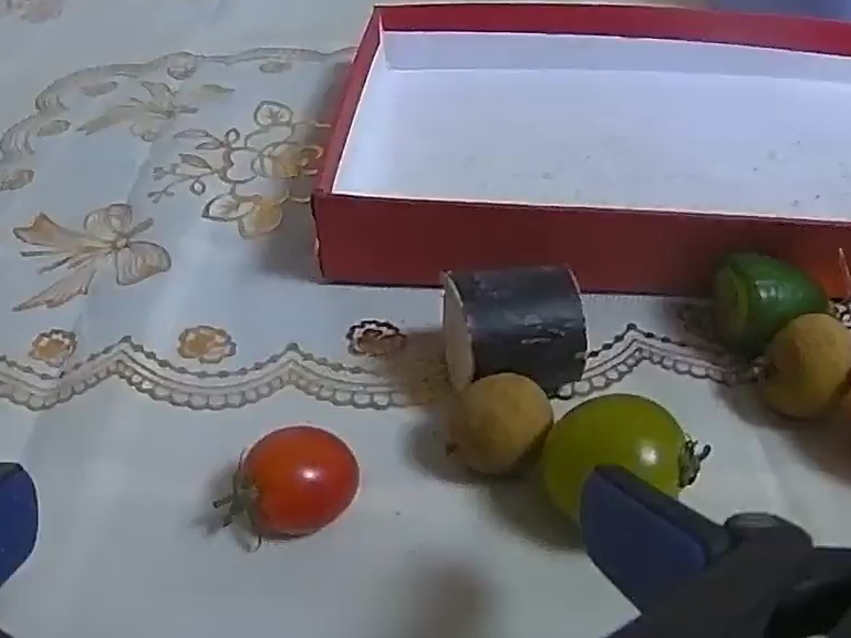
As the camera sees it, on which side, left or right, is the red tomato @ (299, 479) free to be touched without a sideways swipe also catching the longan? Left
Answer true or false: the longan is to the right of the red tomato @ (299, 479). True
